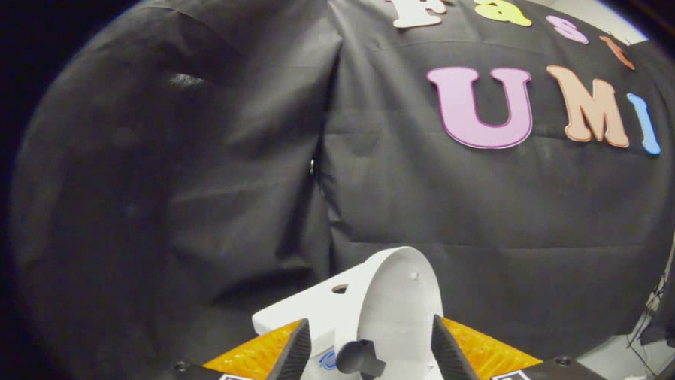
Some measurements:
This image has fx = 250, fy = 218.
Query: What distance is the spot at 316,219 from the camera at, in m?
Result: approx. 0.643 m
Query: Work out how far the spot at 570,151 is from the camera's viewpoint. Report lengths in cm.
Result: approx. 47.7 cm
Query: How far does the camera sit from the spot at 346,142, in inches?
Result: approx. 29.2 in
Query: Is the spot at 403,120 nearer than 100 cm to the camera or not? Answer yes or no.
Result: yes
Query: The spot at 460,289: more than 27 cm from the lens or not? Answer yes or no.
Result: yes
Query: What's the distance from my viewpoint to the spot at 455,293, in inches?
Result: approx. 24.3 in
